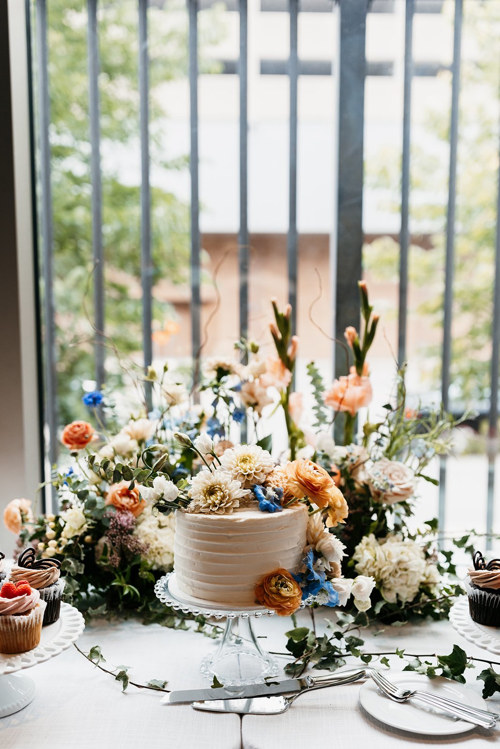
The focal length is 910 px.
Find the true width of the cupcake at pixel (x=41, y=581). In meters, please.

0.060 meters wide.

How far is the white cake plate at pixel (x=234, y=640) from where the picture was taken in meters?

Somewhere near 1.209 meters.

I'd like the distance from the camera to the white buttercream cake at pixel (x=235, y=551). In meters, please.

1.067 meters, roughly.

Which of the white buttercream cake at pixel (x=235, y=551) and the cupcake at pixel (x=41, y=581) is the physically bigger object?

The white buttercream cake is larger.

